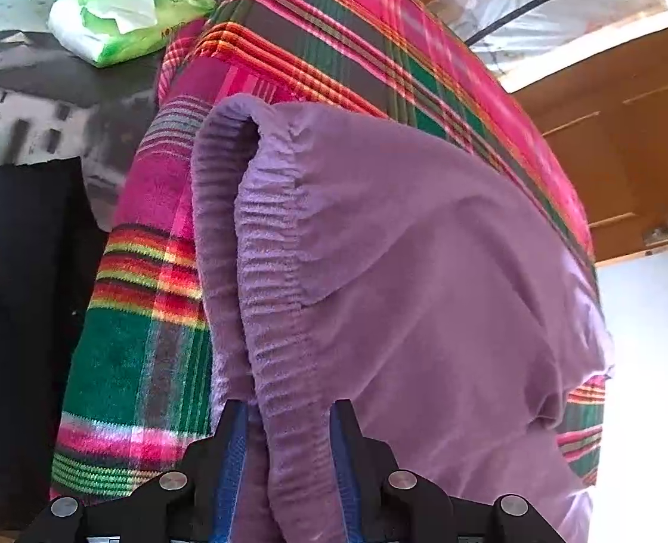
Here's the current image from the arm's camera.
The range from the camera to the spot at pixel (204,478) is 8 centimeters.
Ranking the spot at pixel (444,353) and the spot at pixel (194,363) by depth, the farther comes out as the spot at pixel (444,353).
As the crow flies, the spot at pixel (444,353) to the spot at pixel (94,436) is 19 centimeters.
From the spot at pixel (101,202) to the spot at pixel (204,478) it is 25 centimeters.
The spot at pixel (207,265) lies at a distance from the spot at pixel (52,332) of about 14 centimeters.
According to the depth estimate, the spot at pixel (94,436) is 10 centimeters from the camera.
